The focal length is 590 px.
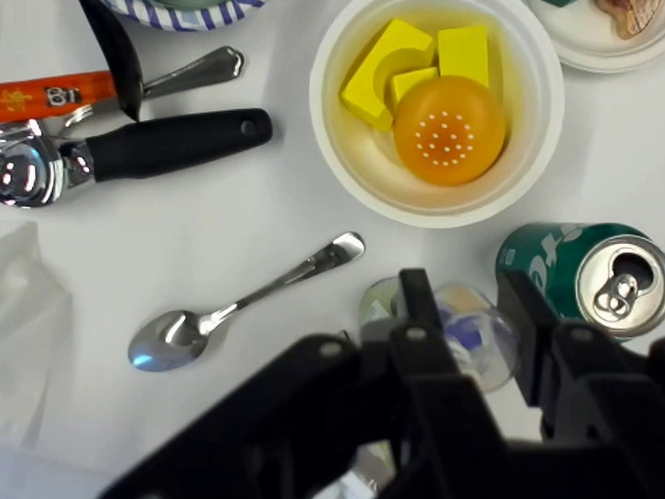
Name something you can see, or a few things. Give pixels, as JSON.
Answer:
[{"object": "clear cap", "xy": [487, 354]}]

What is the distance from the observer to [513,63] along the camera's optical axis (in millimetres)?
377

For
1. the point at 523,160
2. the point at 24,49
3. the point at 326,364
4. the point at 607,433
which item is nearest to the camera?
the point at 607,433

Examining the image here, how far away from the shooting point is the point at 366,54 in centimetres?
37.9

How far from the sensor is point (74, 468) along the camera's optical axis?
1.355 ft

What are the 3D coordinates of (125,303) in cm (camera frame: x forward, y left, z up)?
(41.3, 14.1, -3.7)

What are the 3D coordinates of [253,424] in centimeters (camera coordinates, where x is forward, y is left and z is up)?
(9.9, 1.3, -2.9)

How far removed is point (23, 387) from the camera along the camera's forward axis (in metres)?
0.408

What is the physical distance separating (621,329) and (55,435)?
14.41 inches

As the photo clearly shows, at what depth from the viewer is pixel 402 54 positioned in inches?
14.73

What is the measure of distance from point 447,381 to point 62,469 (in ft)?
1.275

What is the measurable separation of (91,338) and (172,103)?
170 millimetres

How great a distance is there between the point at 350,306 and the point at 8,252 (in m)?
0.227

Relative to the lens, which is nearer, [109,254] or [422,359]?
[422,359]

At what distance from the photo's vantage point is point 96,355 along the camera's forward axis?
413mm

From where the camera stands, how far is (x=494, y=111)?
37.5 centimetres

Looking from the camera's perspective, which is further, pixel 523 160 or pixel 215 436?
pixel 523 160

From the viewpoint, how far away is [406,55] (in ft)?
1.234
